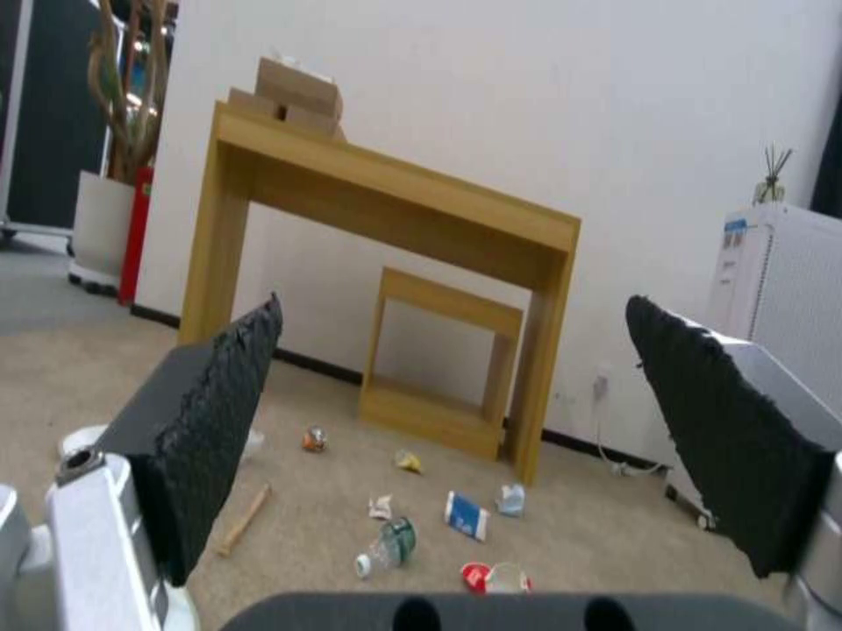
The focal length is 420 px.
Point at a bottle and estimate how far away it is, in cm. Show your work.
Pixel: (393, 546)
Endpoints: (375, 541), (402, 563)
Span in pixels = sqrt((402 - 375)^2 + (563 - 541)^2) = 35 px
True span: about 7.8 cm
Depth = focal length * true span / span in pixels = 420 * 7.8 / 35 = 93.6 cm
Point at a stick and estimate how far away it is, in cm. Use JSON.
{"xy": [224, 550], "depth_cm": 82.8}
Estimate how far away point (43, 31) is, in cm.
248.6
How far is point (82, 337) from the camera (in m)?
1.67
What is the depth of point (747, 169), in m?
2.23
